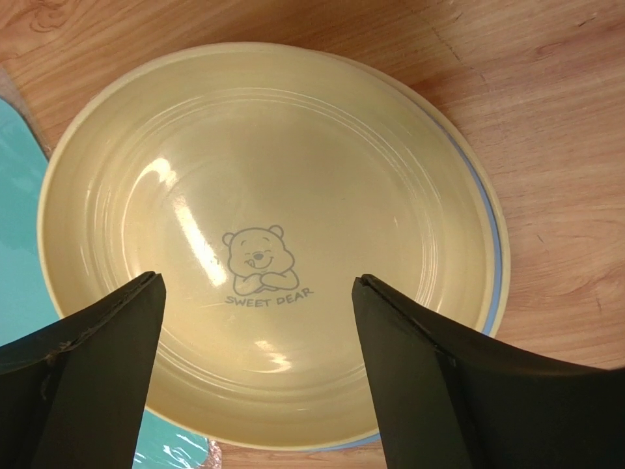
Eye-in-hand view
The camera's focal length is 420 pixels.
sideways move needed to align with the blue plate at [495, 234]? Answer in inches. No need to be exact.
=> 4 inches to the right
Still short of the blue plate at [495, 234] after the jaws advance 0.39 inches straight ahead? Yes or no?
=> Yes
Is the gripper going to be short of the pale yellow plate at [266, 176] even after moving 1.7 inches in the direction it points? Yes or no?
=> Yes
